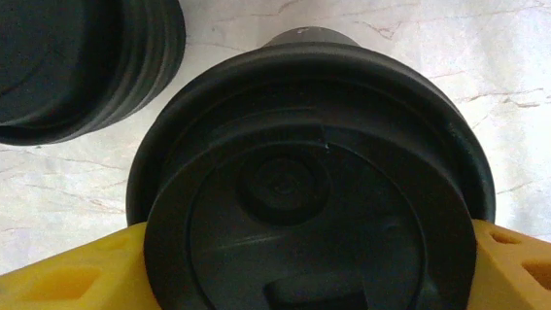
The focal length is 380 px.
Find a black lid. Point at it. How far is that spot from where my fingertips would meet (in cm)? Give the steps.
Where the fingertips would meet: pixel (309, 246), depth ≈ 9.3 cm
Black lid: pixel (313, 178), depth ≈ 7.4 cm
Ahead = object depth - fingertip depth = 7.4 - 9.3 = -1.9 cm
Right of the fingertips ≈ 0.0 cm
Down from the fingertips ≈ -2.0 cm
Straight-line distance = sqrt(ahead^2 + right^2 + down^2) = sqrt((-1.9)^2 + 0.0^2 + (-2.0)^2) = 2.8 cm
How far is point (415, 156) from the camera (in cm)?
6.9
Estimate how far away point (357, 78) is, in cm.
8.0
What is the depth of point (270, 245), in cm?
7.7
